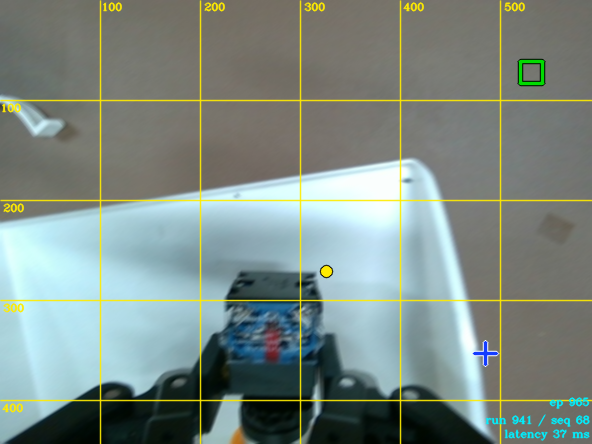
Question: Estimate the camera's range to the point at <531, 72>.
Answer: ~0.358 m

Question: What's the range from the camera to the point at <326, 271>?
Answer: ~0.202 m

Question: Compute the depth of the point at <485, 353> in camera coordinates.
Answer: ~0.396 m

